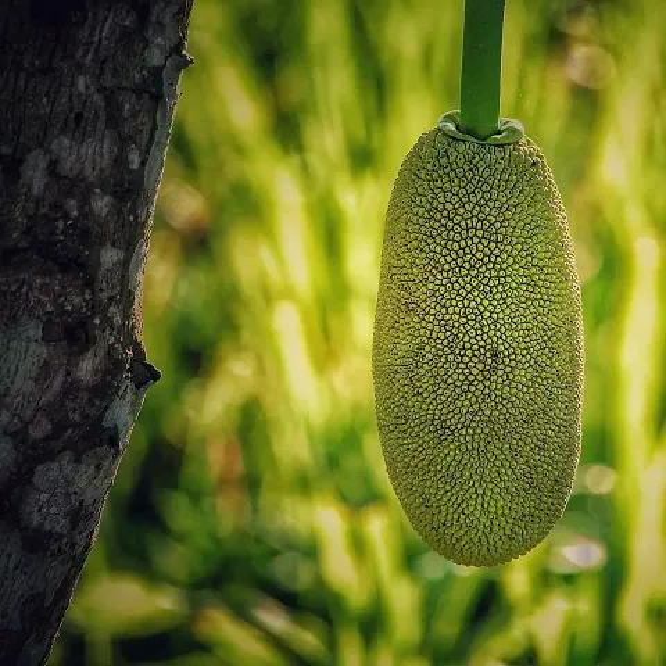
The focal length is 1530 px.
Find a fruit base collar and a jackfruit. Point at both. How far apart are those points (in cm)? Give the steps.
Fruit base collar: pixel (496, 139), depth ≈ 42.4 cm
Jackfruit: pixel (480, 347), depth ≈ 41.6 cm
Offset in the image plane ≈ 5.8 cm
Depth offset = 42.4 - 41.6 = 0.8 cm
Straight-line distance = √(offset in the image plane² + depth offset²) = √(5.8² + 0.8²) = 5.9 cm
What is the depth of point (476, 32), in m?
0.397
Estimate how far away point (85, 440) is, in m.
0.389
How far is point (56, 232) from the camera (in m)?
0.373
